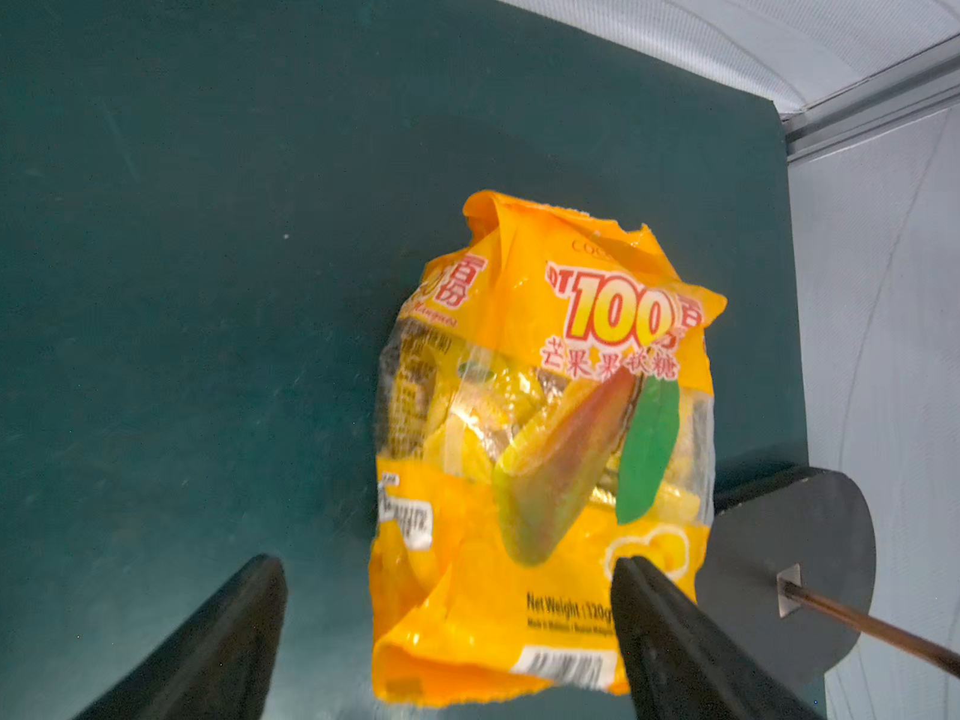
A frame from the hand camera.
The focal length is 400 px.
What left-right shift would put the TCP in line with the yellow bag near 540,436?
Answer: 3.1 cm right.
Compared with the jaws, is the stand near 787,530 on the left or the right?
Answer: Right.
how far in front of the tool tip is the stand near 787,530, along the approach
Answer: ~12.0 cm.
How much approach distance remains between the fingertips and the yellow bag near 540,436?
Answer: ~4.4 cm.
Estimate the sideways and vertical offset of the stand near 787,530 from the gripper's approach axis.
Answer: 21.6 cm right, 12.0 cm down.
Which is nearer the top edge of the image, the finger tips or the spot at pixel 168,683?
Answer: The finger tips.
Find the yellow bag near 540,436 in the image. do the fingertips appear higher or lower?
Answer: Lower.
